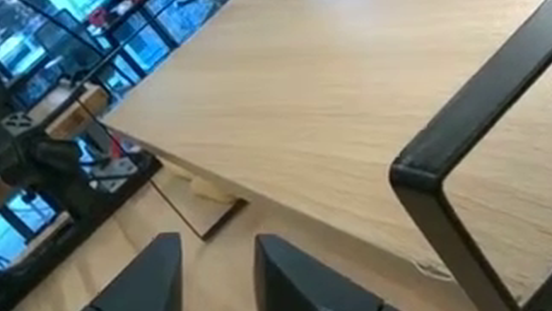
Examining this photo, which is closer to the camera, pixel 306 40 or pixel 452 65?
pixel 452 65

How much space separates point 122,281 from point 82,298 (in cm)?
55.3

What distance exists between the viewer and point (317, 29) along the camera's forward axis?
28.2 centimetres

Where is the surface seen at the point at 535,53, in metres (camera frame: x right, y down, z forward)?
(0.040, -0.016, 0.096)

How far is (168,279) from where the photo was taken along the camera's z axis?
81mm

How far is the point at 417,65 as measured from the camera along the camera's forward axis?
192mm

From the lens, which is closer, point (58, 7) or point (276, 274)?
point (276, 274)

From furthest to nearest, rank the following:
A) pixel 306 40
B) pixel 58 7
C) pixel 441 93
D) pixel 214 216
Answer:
1. pixel 58 7
2. pixel 214 216
3. pixel 306 40
4. pixel 441 93

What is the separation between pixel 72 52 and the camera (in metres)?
4.690

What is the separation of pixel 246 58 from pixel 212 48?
7.7cm

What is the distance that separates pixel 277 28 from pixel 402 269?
0.721 feet

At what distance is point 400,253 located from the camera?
0.130 m

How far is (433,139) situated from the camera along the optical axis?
93 mm

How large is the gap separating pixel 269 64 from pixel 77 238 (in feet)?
1.696

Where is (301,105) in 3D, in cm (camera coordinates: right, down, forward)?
(0.9, -2.0, 22.5)

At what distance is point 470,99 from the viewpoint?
9.5 centimetres

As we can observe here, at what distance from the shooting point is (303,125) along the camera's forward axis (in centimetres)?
20.9

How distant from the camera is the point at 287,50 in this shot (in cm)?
28.7

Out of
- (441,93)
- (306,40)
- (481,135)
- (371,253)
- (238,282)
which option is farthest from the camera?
(238,282)

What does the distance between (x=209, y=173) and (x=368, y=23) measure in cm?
9.4

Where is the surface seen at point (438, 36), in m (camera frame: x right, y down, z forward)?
(0.053, -0.040, 0.200)

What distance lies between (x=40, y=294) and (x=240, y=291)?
0.361 metres
